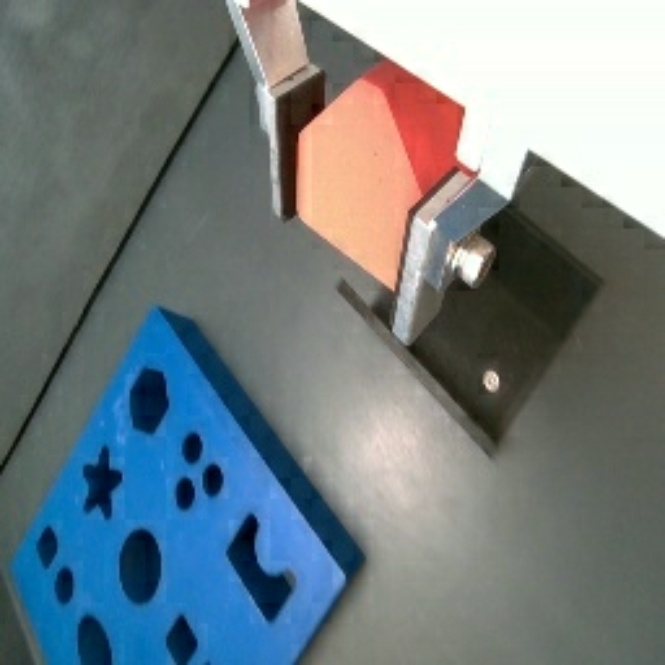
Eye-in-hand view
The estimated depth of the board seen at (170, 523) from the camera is 31.4 cm.
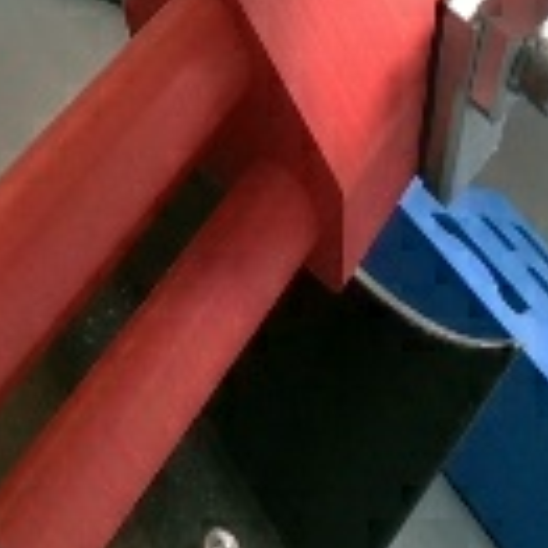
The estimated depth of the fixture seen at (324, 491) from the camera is 16.2 cm.
